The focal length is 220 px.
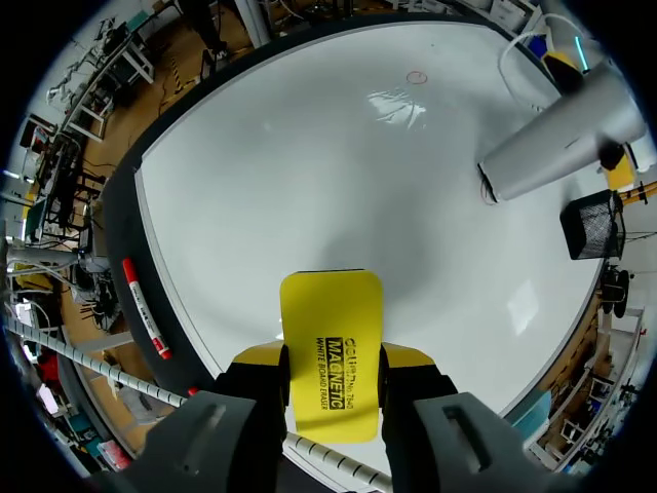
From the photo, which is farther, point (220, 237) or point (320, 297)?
point (220, 237)

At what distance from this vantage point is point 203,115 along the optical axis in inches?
8.01

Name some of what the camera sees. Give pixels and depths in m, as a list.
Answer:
- eraser [332, 318]: 0.096 m

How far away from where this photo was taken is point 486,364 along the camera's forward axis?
0.164m

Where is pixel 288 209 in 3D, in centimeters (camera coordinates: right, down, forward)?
(-4.0, -3.8, 18.6)

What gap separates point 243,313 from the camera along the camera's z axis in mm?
180

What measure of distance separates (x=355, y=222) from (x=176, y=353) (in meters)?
0.255

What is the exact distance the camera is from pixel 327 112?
19.2 cm

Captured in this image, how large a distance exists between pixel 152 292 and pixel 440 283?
1.045ft

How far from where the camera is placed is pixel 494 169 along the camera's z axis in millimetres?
169

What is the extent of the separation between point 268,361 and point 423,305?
0.141m

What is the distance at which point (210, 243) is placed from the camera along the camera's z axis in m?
0.188

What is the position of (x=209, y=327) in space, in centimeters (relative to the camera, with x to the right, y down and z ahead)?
(-12.4, 7.5, 18.1)

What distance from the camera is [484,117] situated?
185 mm

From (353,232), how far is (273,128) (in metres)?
0.138

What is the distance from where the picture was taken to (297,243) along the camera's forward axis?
183mm

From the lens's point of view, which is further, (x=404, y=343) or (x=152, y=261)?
(x=152, y=261)

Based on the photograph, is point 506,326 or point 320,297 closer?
point 320,297
